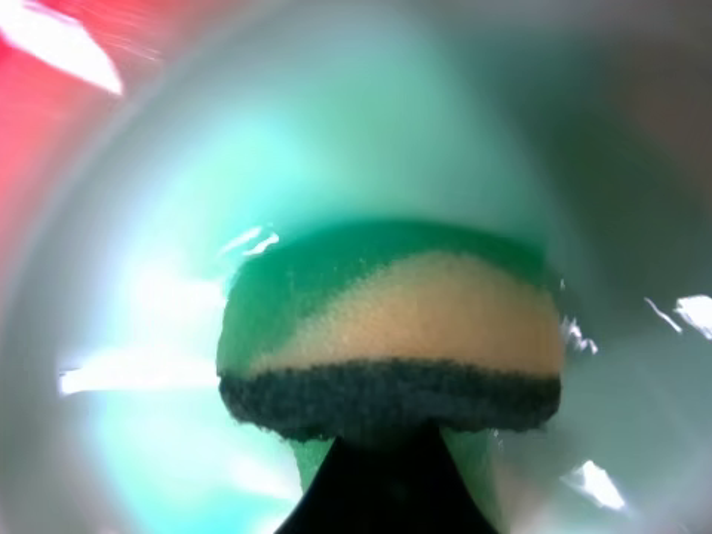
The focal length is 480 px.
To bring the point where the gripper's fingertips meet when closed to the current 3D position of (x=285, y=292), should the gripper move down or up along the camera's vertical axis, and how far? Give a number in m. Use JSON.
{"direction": "up", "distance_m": 0.030}

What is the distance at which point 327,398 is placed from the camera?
0.082 metres

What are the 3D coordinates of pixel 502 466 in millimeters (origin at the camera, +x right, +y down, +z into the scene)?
(33, 44, 104)

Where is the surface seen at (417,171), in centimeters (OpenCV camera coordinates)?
(1.0, -1.5, 7.7)

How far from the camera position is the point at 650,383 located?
0.323 feet

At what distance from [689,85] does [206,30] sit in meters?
0.074

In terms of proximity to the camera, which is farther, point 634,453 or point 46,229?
point 634,453

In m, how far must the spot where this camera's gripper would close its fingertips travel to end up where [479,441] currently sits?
0.019

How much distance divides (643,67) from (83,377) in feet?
0.346

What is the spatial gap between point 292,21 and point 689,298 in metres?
0.089

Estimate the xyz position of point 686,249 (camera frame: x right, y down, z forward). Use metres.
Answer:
(0.063, -0.003, 0.087)

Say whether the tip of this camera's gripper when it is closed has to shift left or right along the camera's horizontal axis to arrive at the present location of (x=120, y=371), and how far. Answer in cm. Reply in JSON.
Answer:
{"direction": "left", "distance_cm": 4.7}

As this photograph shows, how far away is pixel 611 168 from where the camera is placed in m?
0.079

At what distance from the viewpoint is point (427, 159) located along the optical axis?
0.250 feet

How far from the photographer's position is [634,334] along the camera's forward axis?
0.310 ft

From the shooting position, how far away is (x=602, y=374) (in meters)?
0.098

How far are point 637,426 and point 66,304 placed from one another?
4.52 inches

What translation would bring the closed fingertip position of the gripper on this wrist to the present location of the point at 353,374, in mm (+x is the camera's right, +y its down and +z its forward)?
(-7, -16, -14)

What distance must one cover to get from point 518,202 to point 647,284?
0.034 m

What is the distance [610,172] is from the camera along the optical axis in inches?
3.11

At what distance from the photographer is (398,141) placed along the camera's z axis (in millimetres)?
75

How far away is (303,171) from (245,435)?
0.053 metres

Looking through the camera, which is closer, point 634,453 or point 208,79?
point 208,79

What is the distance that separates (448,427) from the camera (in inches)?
3.42

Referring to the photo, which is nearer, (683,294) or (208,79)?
(208,79)
